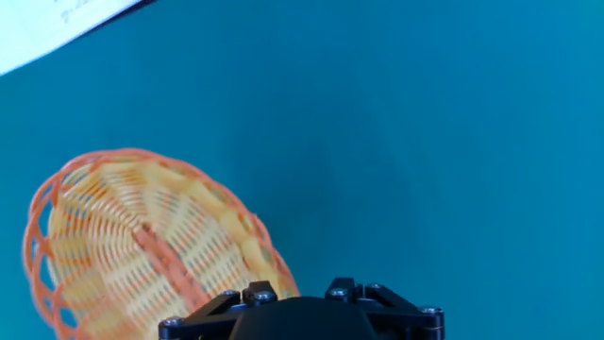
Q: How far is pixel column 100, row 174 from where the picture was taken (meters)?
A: Approximately 0.276 m.
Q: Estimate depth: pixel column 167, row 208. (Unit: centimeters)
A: Looks like 29.6 cm.
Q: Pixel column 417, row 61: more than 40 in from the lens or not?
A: No.
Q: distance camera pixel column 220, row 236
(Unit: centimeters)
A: Estimated at 30.2 cm.
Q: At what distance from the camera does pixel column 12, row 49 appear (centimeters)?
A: Roughly 41.1 cm from the viewpoint.
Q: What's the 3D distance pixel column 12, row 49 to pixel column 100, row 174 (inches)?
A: It's about 9.3 in.
